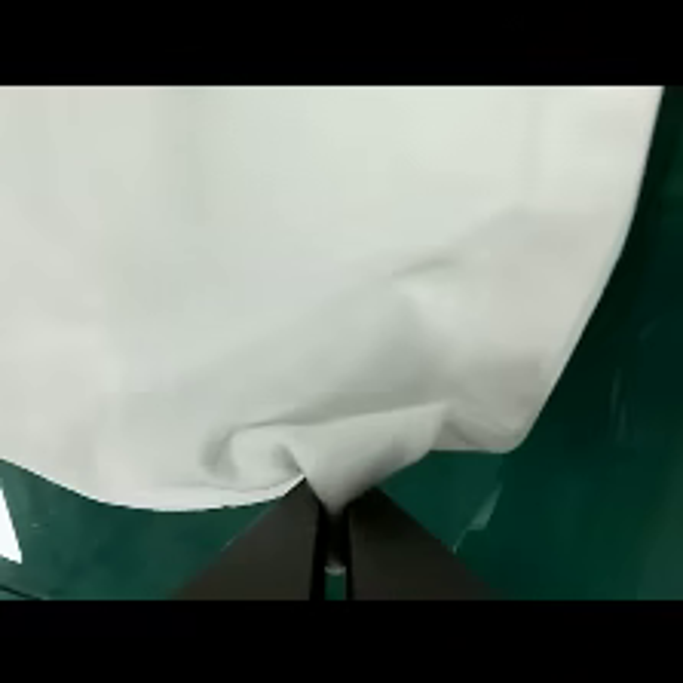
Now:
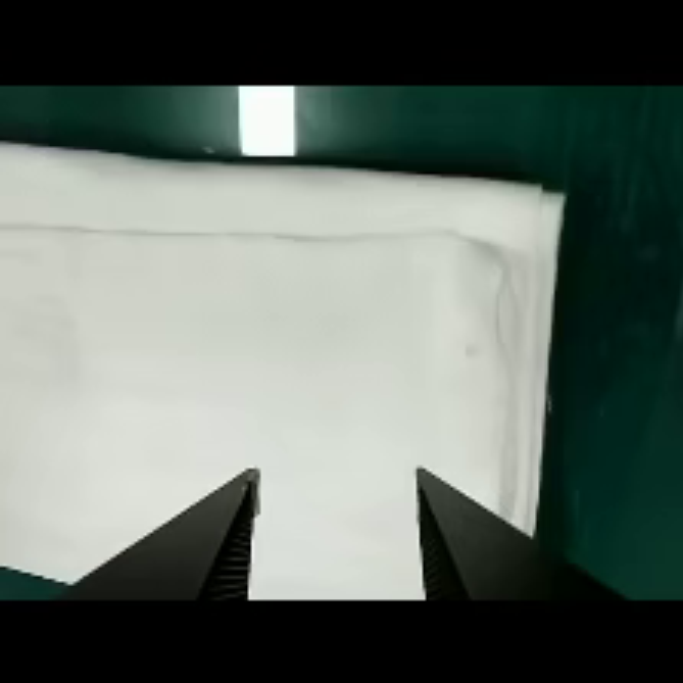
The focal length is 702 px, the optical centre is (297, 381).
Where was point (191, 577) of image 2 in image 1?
on the gripper
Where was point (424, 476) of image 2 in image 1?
on the gripper
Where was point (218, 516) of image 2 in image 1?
on the gripper
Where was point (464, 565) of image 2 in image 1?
on the gripper
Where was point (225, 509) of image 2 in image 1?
on the gripper
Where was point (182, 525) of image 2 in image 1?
on the gripper
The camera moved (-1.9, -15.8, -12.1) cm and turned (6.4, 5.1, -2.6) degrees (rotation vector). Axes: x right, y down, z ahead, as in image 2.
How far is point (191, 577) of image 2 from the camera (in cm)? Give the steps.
In image 1: it moves with the camera, so can't triangulate
Depth ≈ 11.5 cm
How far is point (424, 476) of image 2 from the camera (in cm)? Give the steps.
In image 1: it moves with the camera, so can't triangulate
Depth ≈ 15.9 cm
